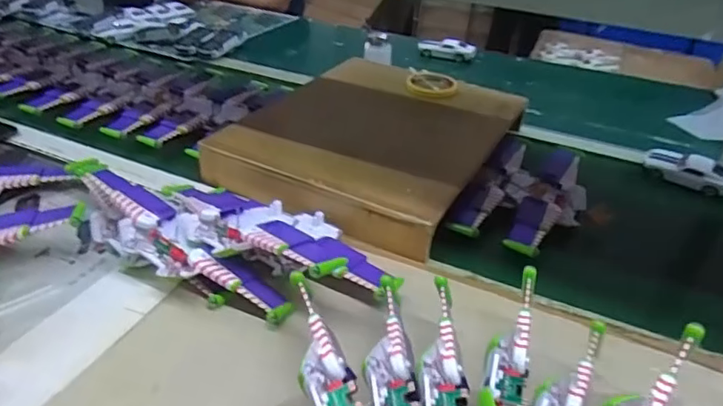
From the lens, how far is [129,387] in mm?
498

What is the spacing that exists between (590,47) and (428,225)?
4.897 ft

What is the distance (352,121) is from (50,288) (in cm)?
49.3

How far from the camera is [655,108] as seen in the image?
107.9cm

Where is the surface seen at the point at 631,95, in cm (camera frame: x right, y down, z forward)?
(56.4, -22.5, 115.0)

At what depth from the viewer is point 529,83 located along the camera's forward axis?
1.20 metres

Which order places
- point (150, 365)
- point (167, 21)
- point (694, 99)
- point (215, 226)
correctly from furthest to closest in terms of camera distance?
point (167, 21)
point (694, 99)
point (215, 226)
point (150, 365)

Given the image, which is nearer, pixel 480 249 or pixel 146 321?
pixel 146 321

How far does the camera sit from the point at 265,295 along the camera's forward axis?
58.1 cm

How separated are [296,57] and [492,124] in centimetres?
65.1

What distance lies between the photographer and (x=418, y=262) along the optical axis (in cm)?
65.6

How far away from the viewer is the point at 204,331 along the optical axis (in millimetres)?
563

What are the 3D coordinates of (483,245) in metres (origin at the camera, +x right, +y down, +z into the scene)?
(0.156, 0.055, 0.706)

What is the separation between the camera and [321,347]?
44.3cm

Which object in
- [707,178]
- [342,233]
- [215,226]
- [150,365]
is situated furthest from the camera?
[707,178]

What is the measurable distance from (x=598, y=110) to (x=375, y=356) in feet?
2.80

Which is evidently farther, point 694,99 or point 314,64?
point 314,64

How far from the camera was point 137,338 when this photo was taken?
0.55 m

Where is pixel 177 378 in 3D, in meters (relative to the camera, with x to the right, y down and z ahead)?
(-0.171, 0.162, 0.510)

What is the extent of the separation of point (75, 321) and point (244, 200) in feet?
0.81

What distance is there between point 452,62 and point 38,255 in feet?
3.20

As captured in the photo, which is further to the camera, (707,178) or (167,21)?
(167,21)

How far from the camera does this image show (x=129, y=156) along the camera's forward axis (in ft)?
2.92
